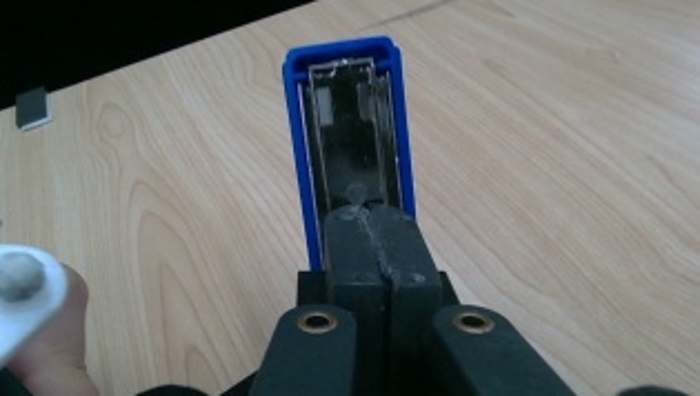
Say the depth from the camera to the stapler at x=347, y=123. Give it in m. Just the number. 0.117
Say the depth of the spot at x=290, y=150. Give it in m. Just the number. 0.270
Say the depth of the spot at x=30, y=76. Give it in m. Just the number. 0.440
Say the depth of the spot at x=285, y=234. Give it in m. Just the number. 0.224
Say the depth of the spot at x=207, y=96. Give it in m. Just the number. 0.320
